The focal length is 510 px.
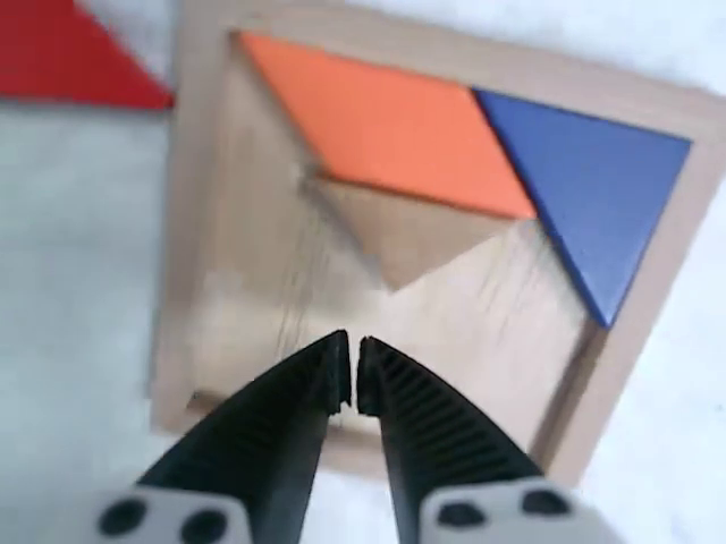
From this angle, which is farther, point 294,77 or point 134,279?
point 134,279

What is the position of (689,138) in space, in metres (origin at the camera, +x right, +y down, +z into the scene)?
(0.075, -0.028, 0.117)

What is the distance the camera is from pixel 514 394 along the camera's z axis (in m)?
0.15

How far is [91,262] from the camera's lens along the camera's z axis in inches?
5.83

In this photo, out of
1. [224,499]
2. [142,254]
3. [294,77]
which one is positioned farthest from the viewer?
[142,254]

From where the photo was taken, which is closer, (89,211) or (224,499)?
(224,499)

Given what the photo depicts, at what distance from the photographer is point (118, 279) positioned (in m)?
0.15

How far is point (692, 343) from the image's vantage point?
0.479 ft

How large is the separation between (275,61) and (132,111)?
4.3cm

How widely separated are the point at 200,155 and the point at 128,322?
5.9 centimetres

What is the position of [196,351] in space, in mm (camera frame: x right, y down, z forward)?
(-47, 26, 153)

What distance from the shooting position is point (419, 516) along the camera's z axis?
7.5cm

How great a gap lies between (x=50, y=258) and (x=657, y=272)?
0.539ft

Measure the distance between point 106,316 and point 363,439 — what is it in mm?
86

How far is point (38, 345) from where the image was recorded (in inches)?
6.24

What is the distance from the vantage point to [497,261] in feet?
0.46

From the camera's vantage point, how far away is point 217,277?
0.475ft

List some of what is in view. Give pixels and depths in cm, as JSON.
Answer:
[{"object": "orange parallelogram", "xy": [391, 126], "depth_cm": 12.0}, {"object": "square wooden tray", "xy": [210, 285], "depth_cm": 14.6}, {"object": "dark blue triangle", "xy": [590, 187], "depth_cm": 12.3}, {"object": "wood-coloured triangle", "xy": [408, 232], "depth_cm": 13.3}]
